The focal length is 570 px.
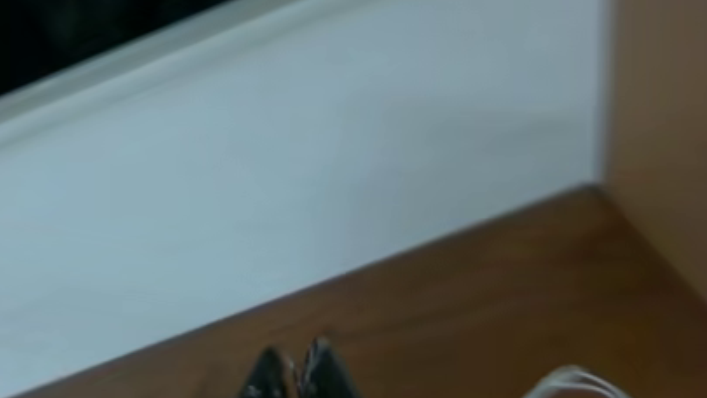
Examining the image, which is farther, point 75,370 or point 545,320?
point 75,370

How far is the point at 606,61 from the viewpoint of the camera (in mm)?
643

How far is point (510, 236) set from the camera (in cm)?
75.0

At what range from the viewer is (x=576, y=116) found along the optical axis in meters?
0.690

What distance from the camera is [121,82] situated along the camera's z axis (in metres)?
0.503

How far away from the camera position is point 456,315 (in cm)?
69.0

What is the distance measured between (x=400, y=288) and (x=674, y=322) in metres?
0.292

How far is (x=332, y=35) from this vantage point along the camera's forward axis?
53.0 cm

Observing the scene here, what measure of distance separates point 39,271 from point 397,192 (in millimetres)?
420

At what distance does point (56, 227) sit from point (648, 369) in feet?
2.048

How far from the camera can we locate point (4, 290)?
598mm

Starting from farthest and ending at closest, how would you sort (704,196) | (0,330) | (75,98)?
(0,330) → (704,196) → (75,98)

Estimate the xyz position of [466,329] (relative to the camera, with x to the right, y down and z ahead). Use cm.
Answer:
(12.8, 15.0, 67.5)

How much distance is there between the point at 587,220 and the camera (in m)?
0.741

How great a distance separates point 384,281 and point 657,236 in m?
0.315

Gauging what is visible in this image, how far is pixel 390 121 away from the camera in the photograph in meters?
0.612

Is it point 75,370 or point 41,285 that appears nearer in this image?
point 41,285

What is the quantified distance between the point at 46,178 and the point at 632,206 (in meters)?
0.660

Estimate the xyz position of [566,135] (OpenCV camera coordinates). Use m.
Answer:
(0.250, -0.076, 0.707)

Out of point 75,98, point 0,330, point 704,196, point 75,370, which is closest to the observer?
point 75,98

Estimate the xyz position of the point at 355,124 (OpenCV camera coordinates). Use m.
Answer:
(0.000, -0.078, 0.602)

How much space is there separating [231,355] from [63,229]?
0.881 feet

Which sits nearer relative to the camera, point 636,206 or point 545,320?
point 545,320
